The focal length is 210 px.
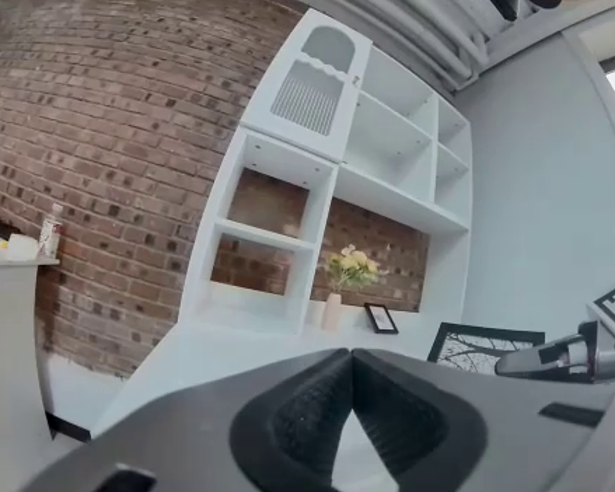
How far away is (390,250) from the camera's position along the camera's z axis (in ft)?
3.265

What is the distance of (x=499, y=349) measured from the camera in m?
0.180

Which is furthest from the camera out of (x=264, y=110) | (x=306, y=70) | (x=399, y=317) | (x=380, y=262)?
(x=380, y=262)

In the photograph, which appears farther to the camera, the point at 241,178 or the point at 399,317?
the point at 399,317

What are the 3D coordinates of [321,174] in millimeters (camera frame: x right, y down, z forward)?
(39, -221, 633)

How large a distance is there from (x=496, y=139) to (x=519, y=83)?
1.626 feet

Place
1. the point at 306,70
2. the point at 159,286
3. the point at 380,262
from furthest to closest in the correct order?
the point at 380,262 > the point at 159,286 > the point at 306,70

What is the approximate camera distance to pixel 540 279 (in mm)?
637

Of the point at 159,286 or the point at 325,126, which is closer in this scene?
the point at 325,126

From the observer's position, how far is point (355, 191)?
732 millimetres

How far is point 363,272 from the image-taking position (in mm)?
692

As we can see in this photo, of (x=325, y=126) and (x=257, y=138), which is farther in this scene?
(x=325, y=126)

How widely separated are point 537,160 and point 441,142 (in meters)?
0.575

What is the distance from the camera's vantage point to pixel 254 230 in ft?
1.660

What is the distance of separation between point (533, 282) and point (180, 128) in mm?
1704

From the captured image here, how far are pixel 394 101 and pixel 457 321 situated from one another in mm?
1097

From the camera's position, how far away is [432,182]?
70.0 cm

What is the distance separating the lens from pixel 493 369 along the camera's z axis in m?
0.166

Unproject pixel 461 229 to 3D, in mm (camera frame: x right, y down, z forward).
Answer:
(679, -75, 782)

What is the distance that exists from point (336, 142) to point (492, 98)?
1.512 m

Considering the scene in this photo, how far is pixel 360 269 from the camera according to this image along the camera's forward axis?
696 mm

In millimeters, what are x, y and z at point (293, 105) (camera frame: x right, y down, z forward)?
(-51, -393, 537)

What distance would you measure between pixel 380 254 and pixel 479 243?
65.7 cm
